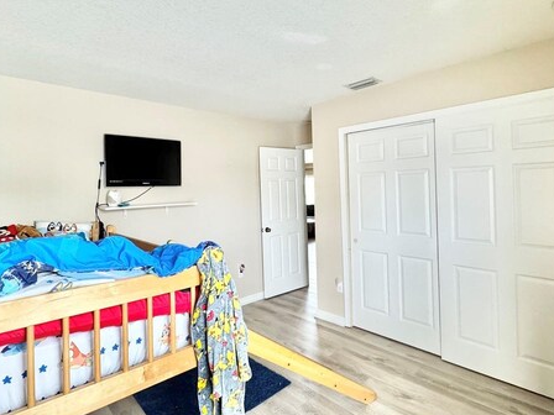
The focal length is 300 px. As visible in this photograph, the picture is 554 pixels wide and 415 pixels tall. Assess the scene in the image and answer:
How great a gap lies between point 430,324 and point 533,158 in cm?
147

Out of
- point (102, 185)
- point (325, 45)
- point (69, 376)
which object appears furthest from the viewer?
point (102, 185)

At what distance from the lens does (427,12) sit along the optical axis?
1561mm

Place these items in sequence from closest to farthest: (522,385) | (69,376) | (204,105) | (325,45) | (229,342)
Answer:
(69,376) < (229,342) < (325,45) < (522,385) < (204,105)

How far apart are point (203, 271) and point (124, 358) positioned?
43 centimetres

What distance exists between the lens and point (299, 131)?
4.37 metres

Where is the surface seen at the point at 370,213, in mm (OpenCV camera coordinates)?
(877, 37, 2935)

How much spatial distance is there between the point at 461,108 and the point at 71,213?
10.6 feet

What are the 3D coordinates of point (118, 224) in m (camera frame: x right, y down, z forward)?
(-1.49, 0.14, 2.77)

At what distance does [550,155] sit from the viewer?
2.00m

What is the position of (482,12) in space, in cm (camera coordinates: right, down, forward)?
(109, -104, 159)

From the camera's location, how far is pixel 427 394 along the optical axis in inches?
84.3

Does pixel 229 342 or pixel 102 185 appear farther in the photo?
pixel 102 185

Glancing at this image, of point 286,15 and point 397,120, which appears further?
point 397,120

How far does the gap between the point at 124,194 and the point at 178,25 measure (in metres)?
1.76

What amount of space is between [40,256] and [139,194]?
1.83 metres

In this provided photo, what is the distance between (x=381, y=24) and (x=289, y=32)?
510 mm

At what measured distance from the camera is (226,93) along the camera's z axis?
275 cm

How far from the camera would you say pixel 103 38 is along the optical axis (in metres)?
1.67

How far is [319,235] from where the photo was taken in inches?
132

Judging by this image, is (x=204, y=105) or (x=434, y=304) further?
(x=204, y=105)

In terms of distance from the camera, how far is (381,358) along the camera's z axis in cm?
257

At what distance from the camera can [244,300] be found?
3.80m
